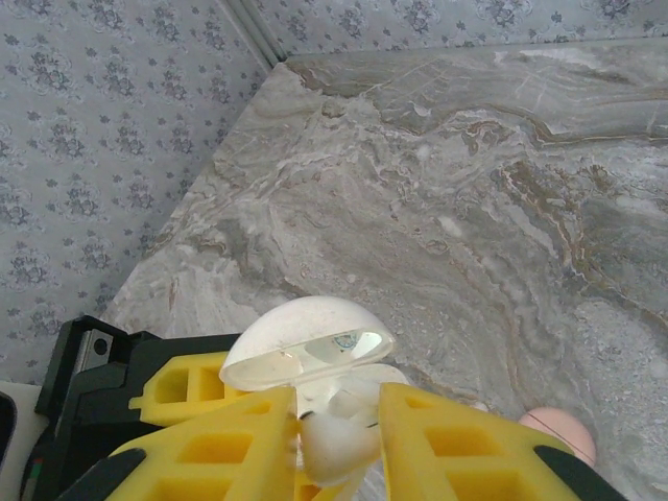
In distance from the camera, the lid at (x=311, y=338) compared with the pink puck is closer.
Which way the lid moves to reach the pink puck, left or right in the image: right.
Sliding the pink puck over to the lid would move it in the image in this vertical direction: up.
